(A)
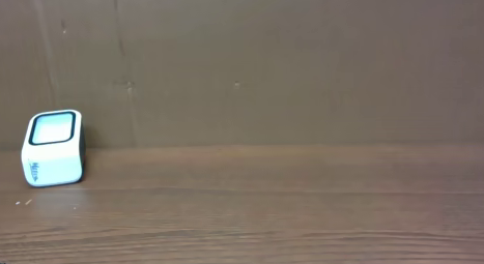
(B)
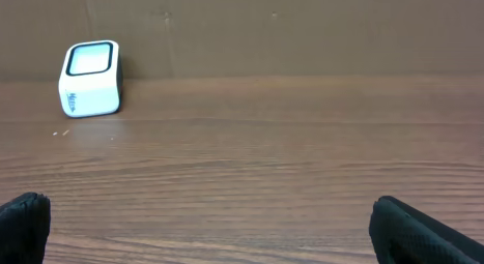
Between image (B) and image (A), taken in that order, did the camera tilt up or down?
up
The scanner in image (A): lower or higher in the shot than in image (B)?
lower
